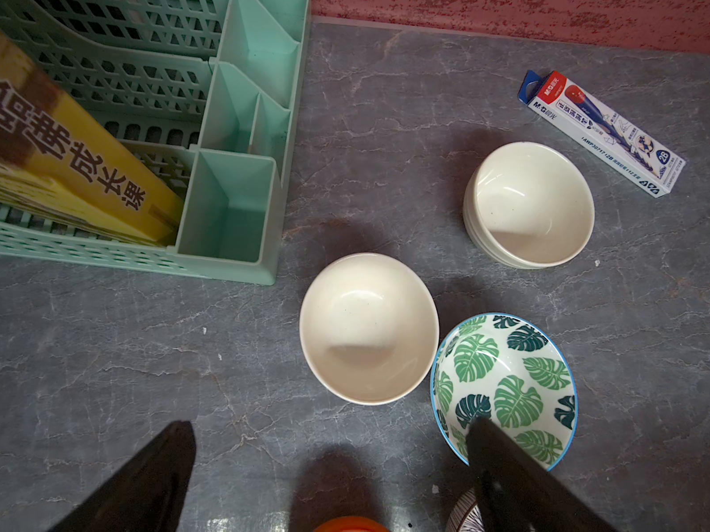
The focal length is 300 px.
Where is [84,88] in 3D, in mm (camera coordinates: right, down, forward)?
(-282, -173, 286)

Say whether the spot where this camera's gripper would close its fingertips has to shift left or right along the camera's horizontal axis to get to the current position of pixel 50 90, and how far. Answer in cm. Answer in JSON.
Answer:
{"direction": "left", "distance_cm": 12.3}

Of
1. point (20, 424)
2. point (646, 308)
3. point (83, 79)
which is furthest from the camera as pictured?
point (646, 308)

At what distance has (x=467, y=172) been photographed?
1.184 ft

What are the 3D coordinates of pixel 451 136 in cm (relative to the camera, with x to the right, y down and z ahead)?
(11.3, -14.5, 36.7)

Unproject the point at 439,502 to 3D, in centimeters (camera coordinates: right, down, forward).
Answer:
(7.6, 20.4, 28.5)

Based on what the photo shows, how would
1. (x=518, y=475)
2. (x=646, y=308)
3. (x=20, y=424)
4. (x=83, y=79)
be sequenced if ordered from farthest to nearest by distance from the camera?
(x=646, y=308) > (x=83, y=79) > (x=20, y=424) > (x=518, y=475)

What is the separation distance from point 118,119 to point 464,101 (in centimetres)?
40.6

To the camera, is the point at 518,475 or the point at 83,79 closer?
the point at 518,475

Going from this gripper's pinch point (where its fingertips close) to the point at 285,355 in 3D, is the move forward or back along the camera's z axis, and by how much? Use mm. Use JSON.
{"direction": "forward", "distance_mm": 196}

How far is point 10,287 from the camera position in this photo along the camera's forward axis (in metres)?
0.266

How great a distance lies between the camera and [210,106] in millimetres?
239

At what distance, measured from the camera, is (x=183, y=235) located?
0.215m

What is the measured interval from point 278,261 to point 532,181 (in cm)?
27.6

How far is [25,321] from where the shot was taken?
0.862 feet

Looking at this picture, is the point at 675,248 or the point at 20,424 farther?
the point at 675,248

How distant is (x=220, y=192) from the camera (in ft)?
0.919

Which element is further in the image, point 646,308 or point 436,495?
point 646,308

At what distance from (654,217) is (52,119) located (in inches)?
21.47

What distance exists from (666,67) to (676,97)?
0.043m

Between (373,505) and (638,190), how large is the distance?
44.1 cm

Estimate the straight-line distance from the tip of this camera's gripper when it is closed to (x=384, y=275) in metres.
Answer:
0.190

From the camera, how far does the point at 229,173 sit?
25.7 centimetres

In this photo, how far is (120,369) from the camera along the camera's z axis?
26.6 cm

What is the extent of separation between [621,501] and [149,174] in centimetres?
48.4

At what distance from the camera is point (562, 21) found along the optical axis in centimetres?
42.0

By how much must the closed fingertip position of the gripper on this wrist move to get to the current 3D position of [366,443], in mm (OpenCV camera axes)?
(18, 107, 190)
